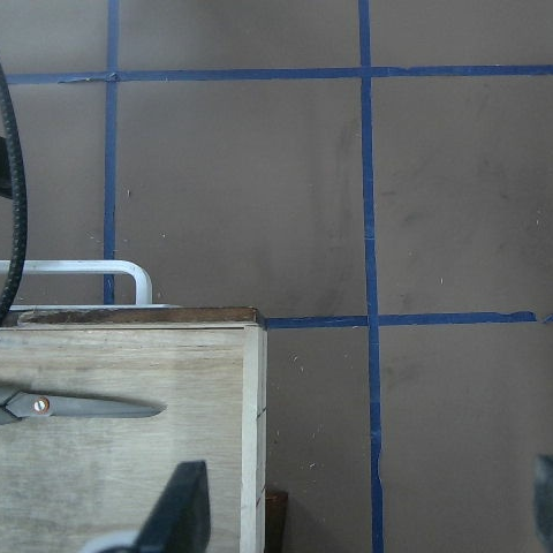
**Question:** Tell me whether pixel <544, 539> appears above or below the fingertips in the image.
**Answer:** In the image, pixel <544, 539> is below the fingertips.

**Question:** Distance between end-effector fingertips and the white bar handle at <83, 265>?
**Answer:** The gap is 26.7cm.

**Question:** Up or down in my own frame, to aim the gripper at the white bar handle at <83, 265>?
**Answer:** It's up.

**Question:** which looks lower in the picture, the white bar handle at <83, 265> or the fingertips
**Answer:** In the picture, the fingertips appear lower than the white bar handle at <83, 265>.

